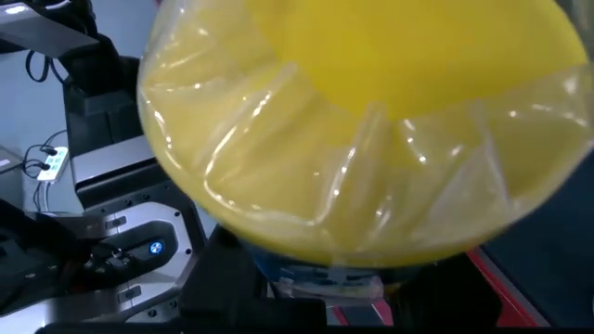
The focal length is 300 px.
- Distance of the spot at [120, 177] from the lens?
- 0.468 meters
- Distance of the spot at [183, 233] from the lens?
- 0.428 meters
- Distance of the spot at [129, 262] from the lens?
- 0.412 meters
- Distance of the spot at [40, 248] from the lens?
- 0.322 meters
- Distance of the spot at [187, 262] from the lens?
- 0.408 meters
